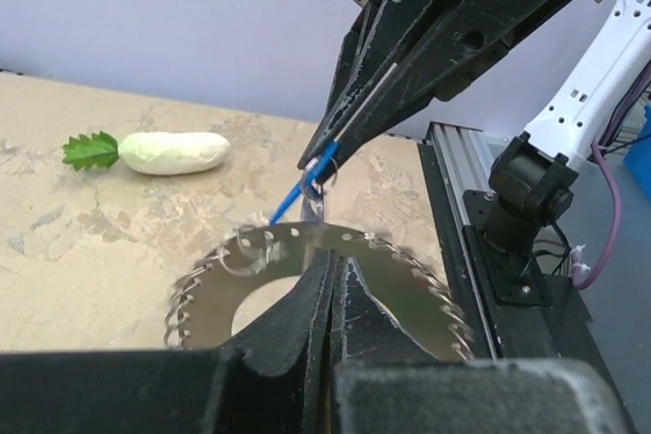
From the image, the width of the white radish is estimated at 4.9 centimetres.
